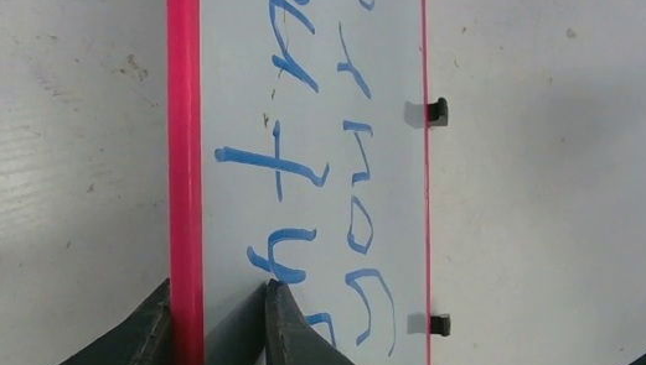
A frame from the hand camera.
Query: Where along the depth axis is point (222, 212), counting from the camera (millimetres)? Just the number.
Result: 126
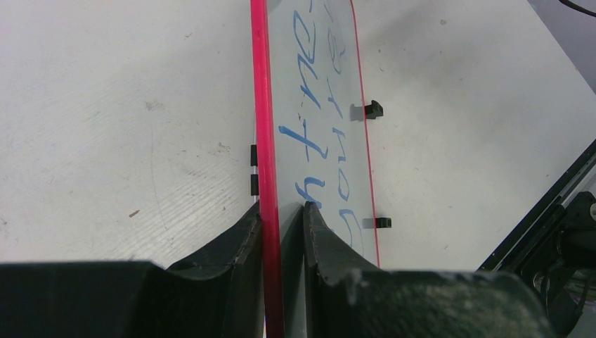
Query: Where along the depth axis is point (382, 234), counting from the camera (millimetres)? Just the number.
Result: 408
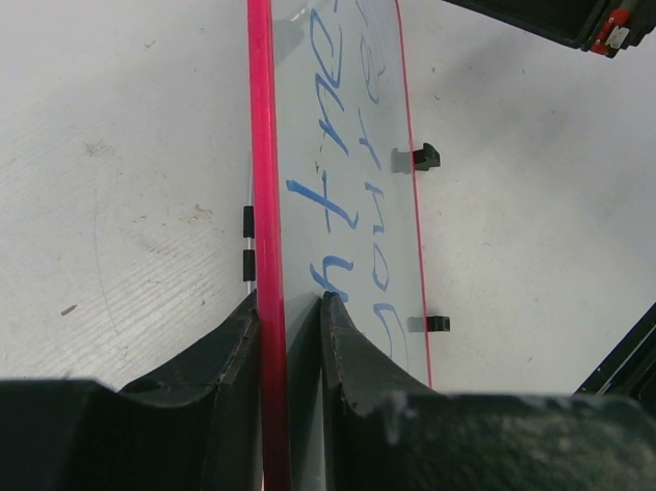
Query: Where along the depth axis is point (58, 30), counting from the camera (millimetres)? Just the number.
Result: 361
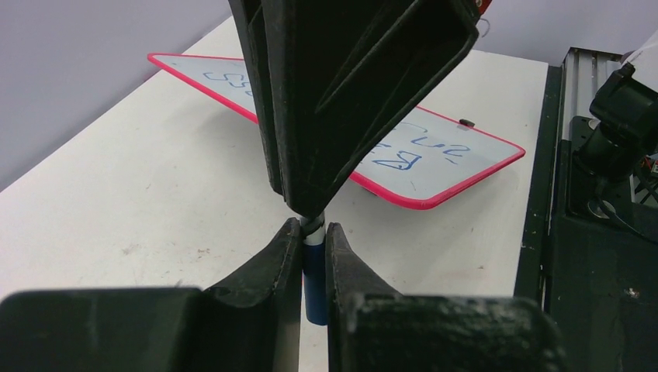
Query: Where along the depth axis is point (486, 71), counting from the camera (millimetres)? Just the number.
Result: 616
